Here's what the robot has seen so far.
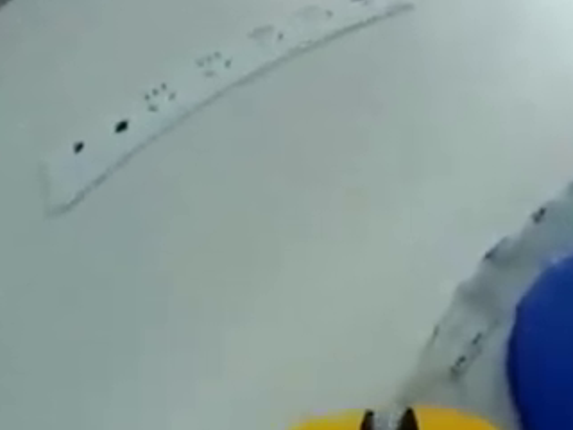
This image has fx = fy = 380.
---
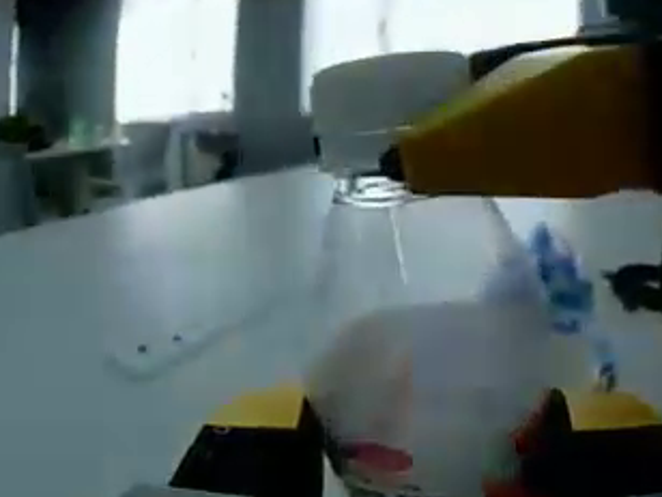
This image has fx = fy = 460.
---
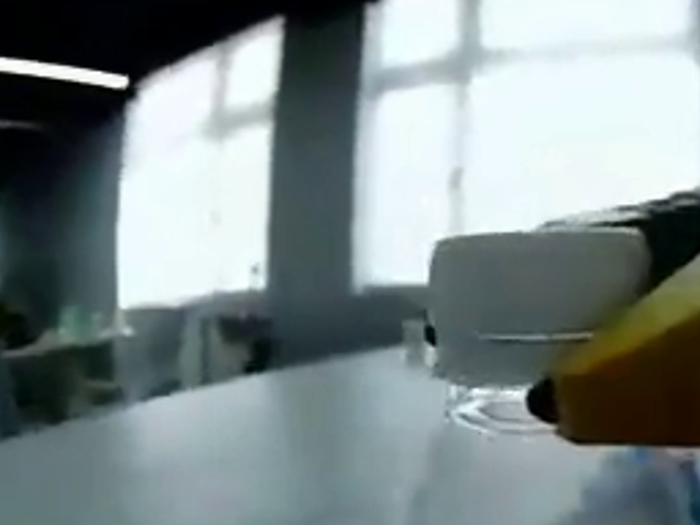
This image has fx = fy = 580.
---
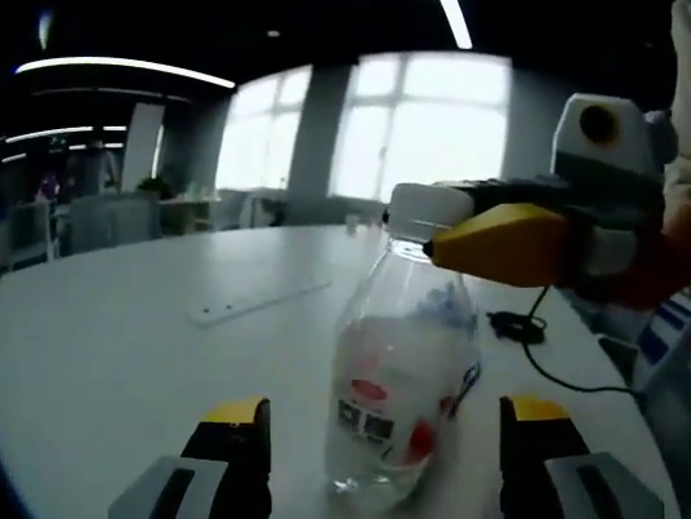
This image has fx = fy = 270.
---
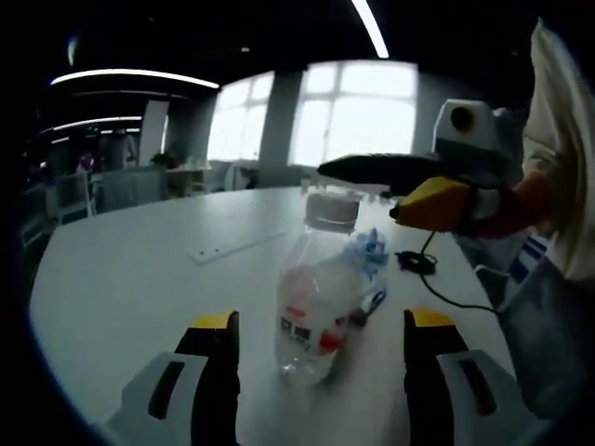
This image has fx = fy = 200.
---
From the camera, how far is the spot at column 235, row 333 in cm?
approximately 9.1 cm
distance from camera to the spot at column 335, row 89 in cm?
approximately 232.6 cm
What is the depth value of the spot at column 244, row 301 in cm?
approximately 25.9 cm
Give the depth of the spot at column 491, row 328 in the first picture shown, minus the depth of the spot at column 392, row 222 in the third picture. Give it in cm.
-286.9 cm
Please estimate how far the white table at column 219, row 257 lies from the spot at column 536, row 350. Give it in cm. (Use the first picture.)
approximately 14.4 cm
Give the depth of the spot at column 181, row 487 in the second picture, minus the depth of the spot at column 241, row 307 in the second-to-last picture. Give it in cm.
-30.1 cm
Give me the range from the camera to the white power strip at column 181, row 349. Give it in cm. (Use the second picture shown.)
approximately 36.0 cm
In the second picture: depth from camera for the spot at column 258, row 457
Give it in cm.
approximately 8.5 cm
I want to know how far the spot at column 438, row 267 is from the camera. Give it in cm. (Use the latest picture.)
approximately 46.7 cm
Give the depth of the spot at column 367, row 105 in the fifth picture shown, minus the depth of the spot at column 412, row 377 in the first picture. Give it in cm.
207.0 cm
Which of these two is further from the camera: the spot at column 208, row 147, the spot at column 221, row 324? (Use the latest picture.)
the spot at column 208, row 147
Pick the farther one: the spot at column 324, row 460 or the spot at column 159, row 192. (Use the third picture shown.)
the spot at column 159, row 192
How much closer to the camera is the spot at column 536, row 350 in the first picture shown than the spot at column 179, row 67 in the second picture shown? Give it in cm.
336.8 cm
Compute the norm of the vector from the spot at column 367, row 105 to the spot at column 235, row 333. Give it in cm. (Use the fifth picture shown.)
approximately 280.1 cm
